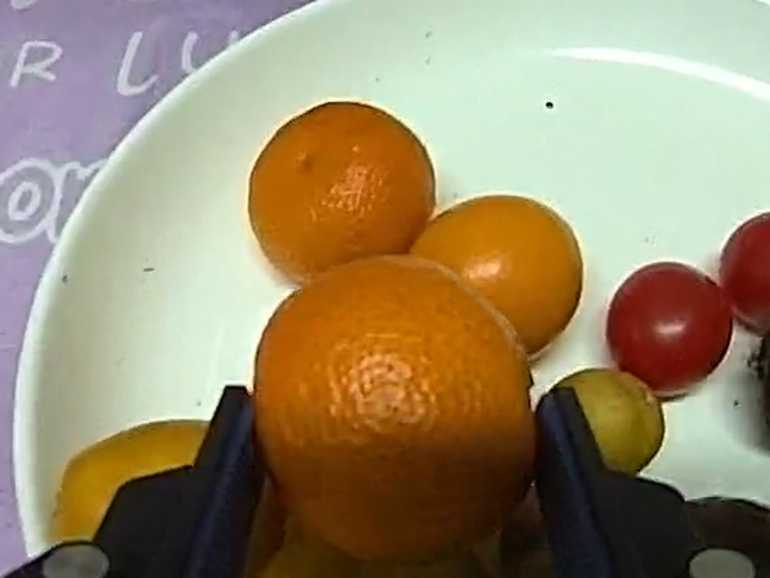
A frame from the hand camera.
Relative to the rounder orange near (391, 376), how far left/right, up/down and forward/back is the small orange near (343, 180), using the camera's directions? Give it in m. Round it. Positive means right and up and forward. Answer in JSON.
=> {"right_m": -0.01, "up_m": 0.03, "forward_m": 0.08}
What vertical direction in the picture is the white plate near (661, 105) from the rounder orange near (391, 376), up or down? Answer in JSON.
=> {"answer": "up"}
Which direction, right or left, gets the small orange near (343, 180) over to the white plate near (661, 105)? Answer in JSON.
=> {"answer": "right"}
